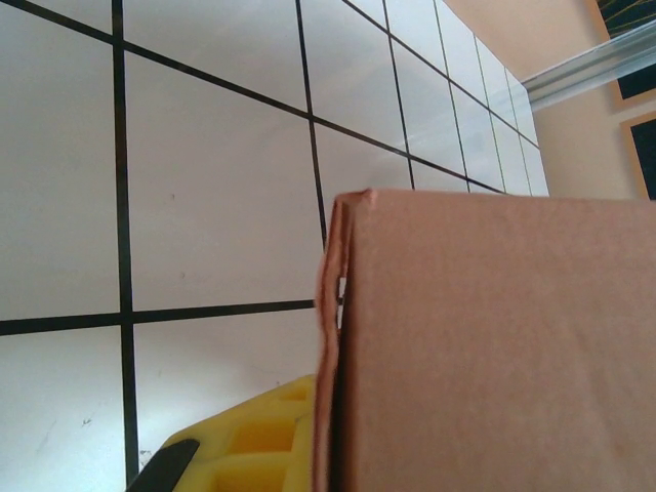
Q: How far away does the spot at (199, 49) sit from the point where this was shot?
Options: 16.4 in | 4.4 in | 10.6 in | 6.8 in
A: 6.8 in
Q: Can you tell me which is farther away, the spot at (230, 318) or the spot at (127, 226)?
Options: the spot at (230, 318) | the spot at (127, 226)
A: the spot at (230, 318)
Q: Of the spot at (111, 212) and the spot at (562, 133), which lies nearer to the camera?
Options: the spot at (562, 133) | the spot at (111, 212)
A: the spot at (111, 212)
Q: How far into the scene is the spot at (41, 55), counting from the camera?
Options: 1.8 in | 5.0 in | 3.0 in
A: 5.0 in
